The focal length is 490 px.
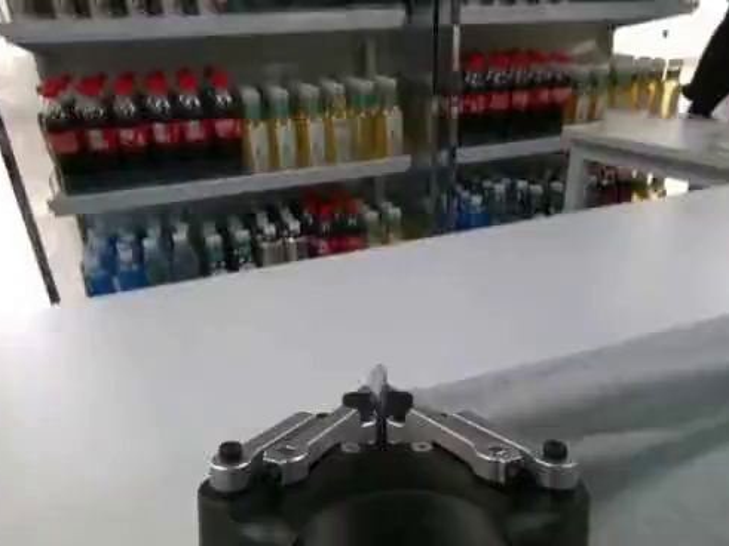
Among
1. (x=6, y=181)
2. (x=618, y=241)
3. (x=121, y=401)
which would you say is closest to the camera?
(x=121, y=401)

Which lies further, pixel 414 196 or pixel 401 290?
pixel 414 196

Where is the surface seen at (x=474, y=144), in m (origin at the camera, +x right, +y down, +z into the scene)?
(0.305, -0.357, 1.375)

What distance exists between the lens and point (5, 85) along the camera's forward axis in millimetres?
1233

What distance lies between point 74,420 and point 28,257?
5.369ft

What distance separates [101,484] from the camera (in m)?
0.26

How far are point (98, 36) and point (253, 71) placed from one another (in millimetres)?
493

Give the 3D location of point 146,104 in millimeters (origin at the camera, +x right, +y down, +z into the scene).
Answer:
(-491, -379, 1077)

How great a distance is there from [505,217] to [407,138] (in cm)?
41.5

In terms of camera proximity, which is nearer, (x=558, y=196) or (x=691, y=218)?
(x=691, y=218)

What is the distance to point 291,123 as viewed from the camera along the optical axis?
3.908 feet

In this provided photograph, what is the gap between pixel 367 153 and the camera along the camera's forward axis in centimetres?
129.5

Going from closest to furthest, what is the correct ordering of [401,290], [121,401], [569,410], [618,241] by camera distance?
[569,410]
[121,401]
[401,290]
[618,241]

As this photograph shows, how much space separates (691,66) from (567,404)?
5.778 feet

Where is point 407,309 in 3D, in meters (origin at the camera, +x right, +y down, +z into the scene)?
(0.036, 0.031, 0.420)

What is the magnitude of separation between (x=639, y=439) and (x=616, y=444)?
14 mm

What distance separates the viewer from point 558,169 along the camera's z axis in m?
1.66

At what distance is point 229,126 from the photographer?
1.14m

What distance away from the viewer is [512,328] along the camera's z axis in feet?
1.27

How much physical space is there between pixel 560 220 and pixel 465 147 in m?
0.80

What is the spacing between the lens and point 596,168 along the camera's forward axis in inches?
62.18

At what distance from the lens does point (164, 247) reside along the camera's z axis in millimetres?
1177

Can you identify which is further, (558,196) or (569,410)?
(558,196)
